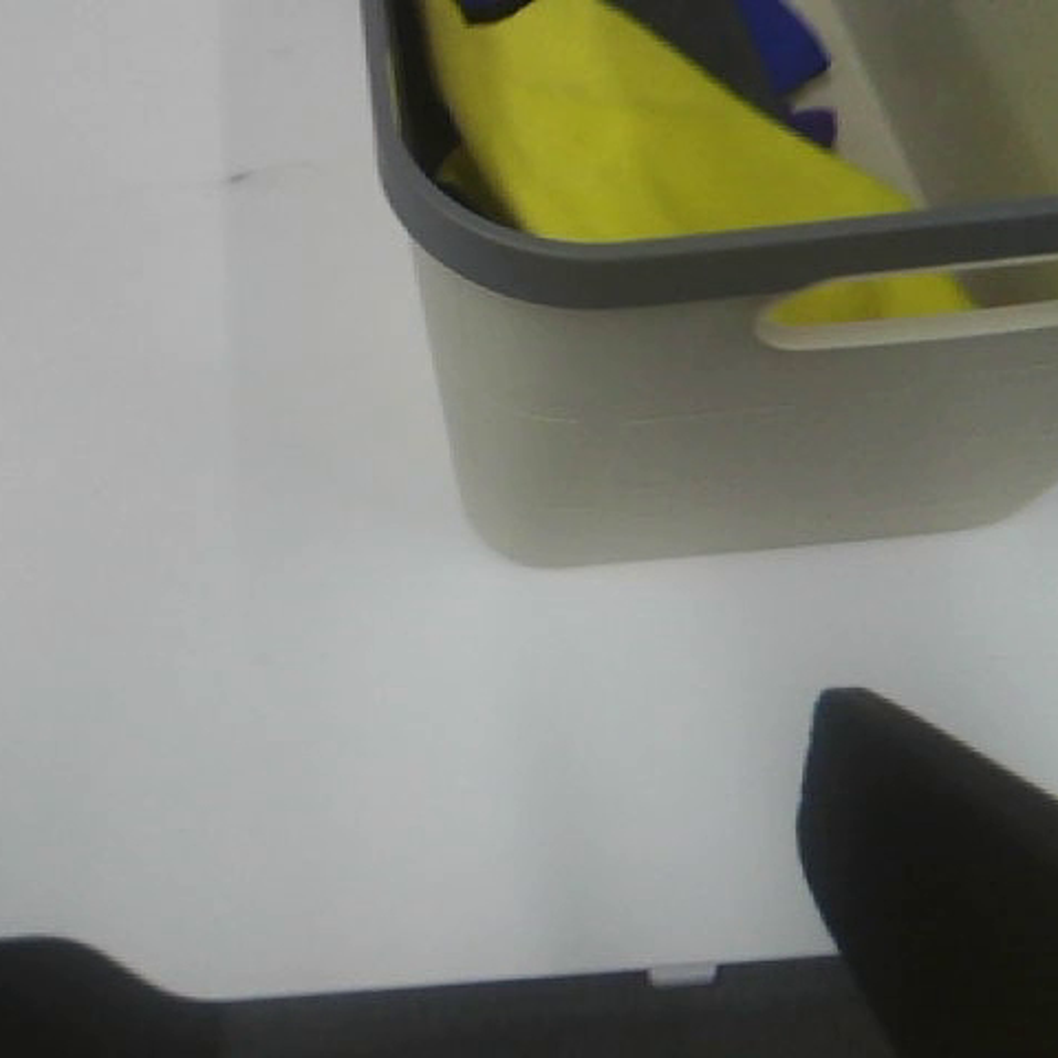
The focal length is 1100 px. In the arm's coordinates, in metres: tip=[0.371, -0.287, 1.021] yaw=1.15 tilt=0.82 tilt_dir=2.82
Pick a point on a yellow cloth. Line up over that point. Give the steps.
Yellow cloth: at (660, 155)
Going straight down, the gripper lands at: (438, 947)
Error right in the image ≈ 0.092 m
Error up in the image ≈ 0.266 m
Image right, in the arm's axes = (cos(yaw), sin(yaw)) = (cos(1.15), sin(1.15)) = (0.408, 0.913)
Image up, in the arm's axes = (-sin(yaw), cos(yaw)) = (-0.913, 0.408)
Move = error right × image right + error up × image up = 0.092 × (0.408, 0.913) + 0.266 × (-0.913, 0.408) = (-0.205, 0.193) m
New position = tip + move = (0.371, -0.287) + (-0.205, 0.193) = (0.166, -0.094) m
Distance to move = √((-0.205)² + 0.193²) = 0.282 m
Lined up to begin with (within 0.02 m)? 0.282 ≥ 0.02, so no
